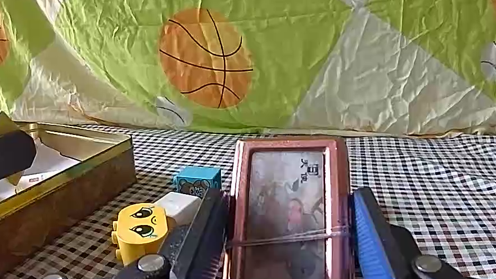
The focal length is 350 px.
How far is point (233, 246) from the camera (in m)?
0.11
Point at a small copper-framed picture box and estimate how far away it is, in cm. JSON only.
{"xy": [287, 261], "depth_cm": 10.3}
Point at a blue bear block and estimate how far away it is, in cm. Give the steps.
Position in the image: (193, 180)
Opposite edges: (172, 181), (221, 181)
Size in the image = 221 - 172 = 49 px
Physical size ~ 4.8 cm
Depth = focal length * physical size / size in the image = 350 * 4.8 / 49 = 34.3 cm
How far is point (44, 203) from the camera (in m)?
0.22
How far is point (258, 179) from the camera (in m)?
0.12
